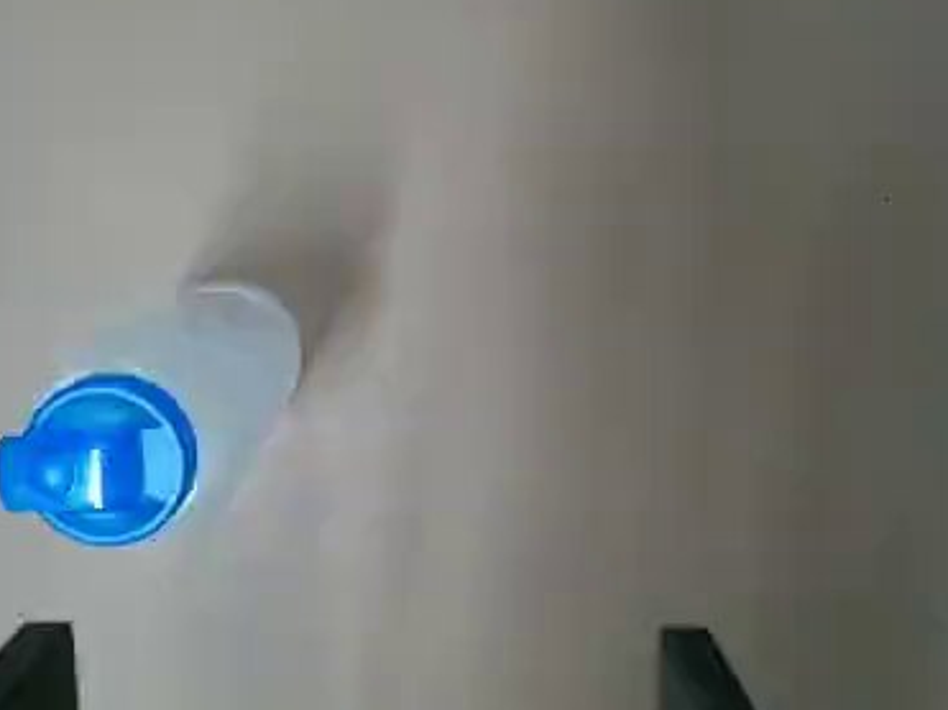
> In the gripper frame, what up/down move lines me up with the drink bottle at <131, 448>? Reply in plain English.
Move the gripper 2.1 centimetres down.
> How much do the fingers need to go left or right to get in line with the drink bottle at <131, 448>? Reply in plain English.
Close to 10.1 centimetres left.
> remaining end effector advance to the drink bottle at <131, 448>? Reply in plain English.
Something like 19.7 centimetres.
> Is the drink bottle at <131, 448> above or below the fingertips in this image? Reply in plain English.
The drink bottle at <131, 448> appears above the fingertips in the image.
